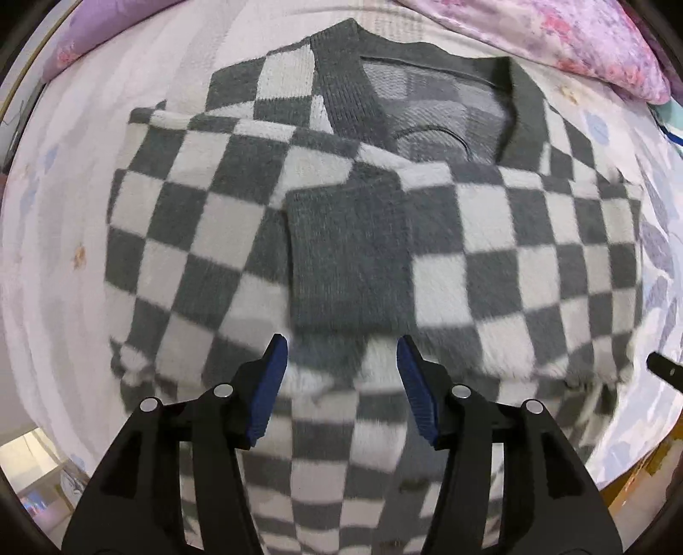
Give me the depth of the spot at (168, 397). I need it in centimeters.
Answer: The depth is 16.2 centimeters.
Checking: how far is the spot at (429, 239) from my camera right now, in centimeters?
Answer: I'd estimate 15.6 centimeters.
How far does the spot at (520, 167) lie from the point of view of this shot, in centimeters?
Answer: 16.8 centimeters.
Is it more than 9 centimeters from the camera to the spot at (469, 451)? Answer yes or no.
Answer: No.
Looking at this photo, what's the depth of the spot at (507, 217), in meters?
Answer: 0.157 meters or so.
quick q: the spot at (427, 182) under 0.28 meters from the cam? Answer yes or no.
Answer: Yes.
